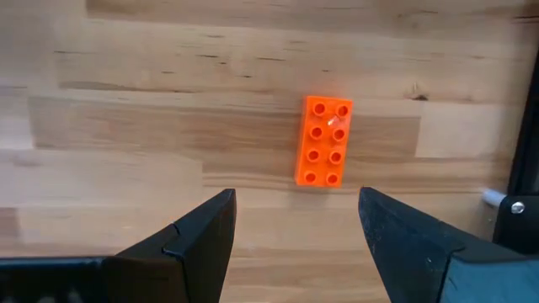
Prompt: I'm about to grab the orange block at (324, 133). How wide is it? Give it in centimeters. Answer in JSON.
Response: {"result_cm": 3.3}

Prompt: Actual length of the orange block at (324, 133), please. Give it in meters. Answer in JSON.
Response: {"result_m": 0.062}

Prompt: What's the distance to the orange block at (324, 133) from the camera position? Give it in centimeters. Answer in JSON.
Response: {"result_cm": 18.8}

